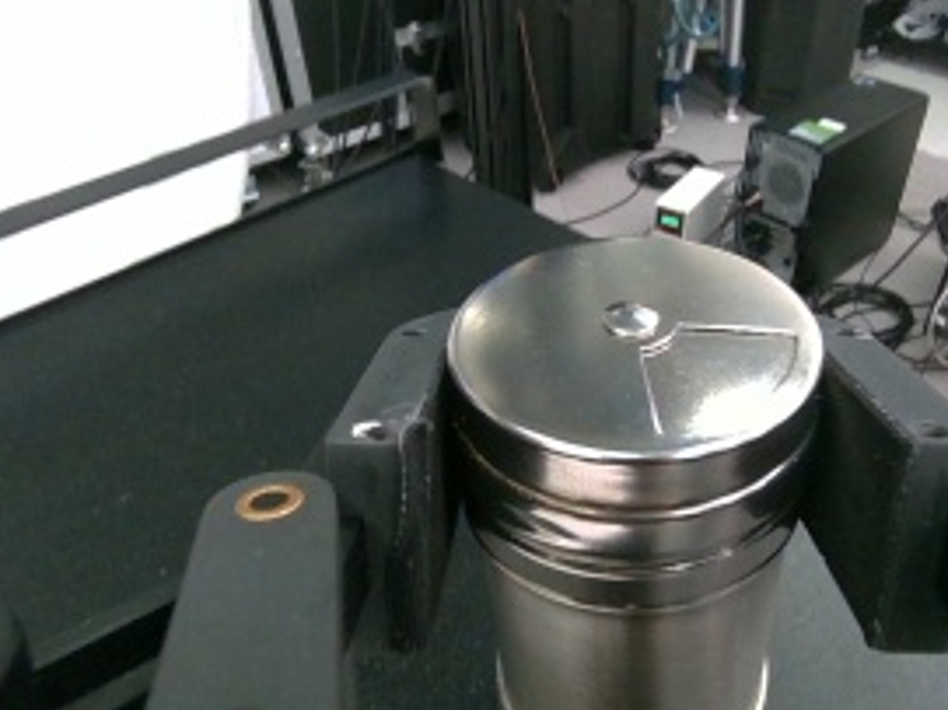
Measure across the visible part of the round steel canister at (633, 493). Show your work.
Real span ≈ 3.3 cm
Opposite edges: (470, 493), (795, 493)
Span in pixels = 795 - 470 = 325 px
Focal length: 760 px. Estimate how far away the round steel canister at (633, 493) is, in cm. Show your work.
Distance from the camera = focal length * real span / span in pixels = 760 * 3.3 / 325 = 7.7 cm
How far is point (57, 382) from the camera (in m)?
0.201
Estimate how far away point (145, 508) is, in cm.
16.9
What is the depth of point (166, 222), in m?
1.607
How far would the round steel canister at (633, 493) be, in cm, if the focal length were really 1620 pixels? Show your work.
Distance from the camera = focal length * real span / span in pixels = 1620 * 3.3 / 325 = 16.4 cm
